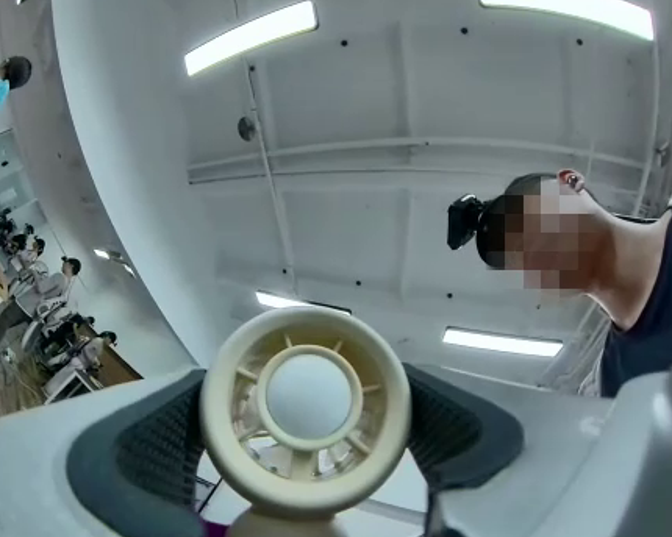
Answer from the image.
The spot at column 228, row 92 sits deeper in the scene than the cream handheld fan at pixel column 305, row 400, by 2.09 meters.
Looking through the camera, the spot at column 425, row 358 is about 3.16 meters away.
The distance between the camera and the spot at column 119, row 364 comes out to 3.23 meters.
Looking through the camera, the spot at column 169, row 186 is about 2.53 meters away.
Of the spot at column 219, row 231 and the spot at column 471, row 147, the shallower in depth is the spot at column 471, row 147.
